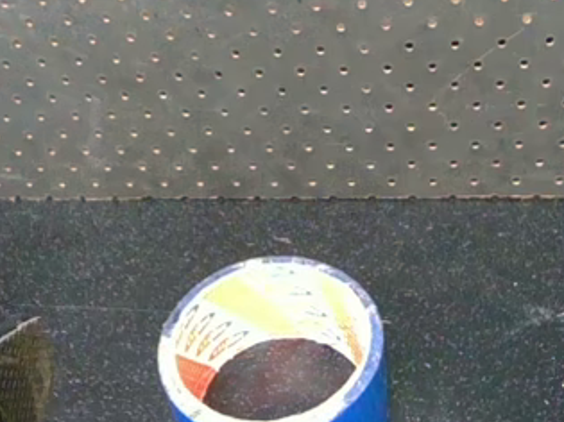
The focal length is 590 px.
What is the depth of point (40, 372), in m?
0.10
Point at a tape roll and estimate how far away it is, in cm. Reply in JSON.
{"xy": [276, 299], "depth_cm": 27.6}
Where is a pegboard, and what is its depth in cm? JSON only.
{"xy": [478, 4], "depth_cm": 32.4}
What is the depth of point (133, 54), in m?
0.36
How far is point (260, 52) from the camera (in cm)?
35.3
